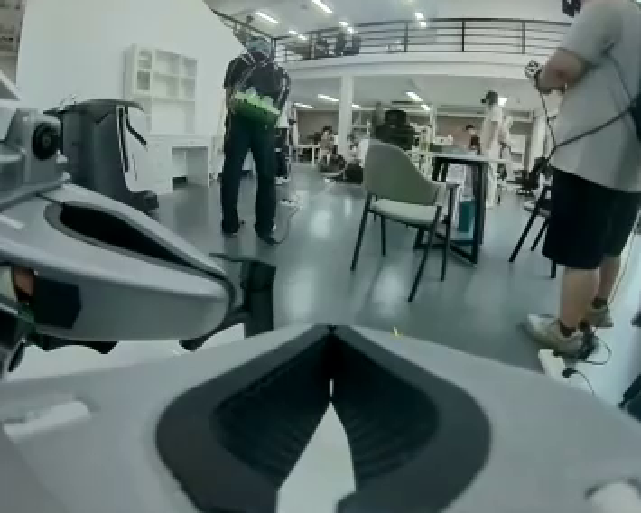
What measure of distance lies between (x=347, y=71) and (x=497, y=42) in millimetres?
3300

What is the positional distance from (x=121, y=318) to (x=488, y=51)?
6357mm

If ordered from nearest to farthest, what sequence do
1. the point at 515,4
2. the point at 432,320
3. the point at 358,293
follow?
the point at 432,320, the point at 358,293, the point at 515,4

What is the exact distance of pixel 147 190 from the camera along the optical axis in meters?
2.219

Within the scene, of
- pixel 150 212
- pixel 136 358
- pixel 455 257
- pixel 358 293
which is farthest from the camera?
pixel 150 212

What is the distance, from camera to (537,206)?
1602 mm

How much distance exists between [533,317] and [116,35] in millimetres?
4610

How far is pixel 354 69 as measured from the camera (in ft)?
16.119

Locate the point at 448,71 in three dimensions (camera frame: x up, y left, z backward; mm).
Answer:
(3618, -2605, -4259)

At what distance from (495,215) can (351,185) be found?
2398 millimetres

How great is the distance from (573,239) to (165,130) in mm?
4161

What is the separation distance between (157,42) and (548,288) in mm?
4898

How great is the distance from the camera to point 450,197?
133.5cm

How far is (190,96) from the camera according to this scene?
329.4cm

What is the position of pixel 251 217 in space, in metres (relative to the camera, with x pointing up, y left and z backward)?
(0.363, 0.673, -2.615)

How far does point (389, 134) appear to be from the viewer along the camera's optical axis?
277.5cm

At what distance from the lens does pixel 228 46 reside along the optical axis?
11.932 feet

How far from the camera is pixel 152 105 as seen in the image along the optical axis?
281.9cm

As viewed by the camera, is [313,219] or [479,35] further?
[479,35]

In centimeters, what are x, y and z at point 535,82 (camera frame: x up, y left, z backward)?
(71.0, -95.1, -81.7)

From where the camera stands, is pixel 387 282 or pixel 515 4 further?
pixel 515 4

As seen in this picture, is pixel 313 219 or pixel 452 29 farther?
pixel 452 29

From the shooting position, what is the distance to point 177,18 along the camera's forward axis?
2650 millimetres
